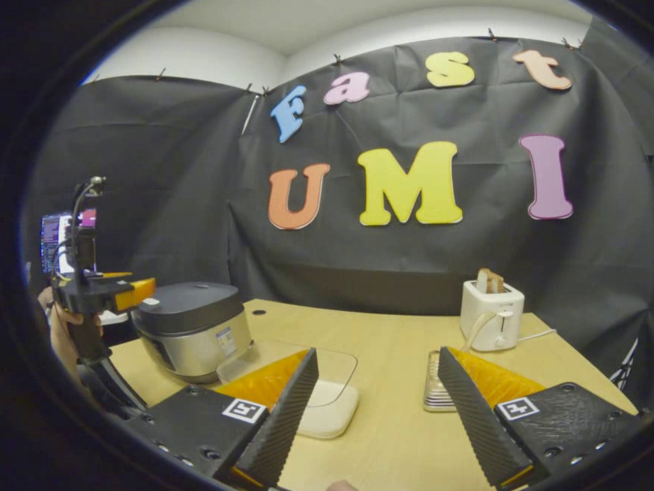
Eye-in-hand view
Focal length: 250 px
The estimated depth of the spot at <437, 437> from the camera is 8 in.
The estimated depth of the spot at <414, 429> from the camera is 10 in.
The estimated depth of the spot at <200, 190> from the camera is 45 in.
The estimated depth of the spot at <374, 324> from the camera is 29 in.
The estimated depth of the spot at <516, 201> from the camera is 22 in.
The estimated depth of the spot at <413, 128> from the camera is 30 in.
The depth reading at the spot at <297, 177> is 42 in.
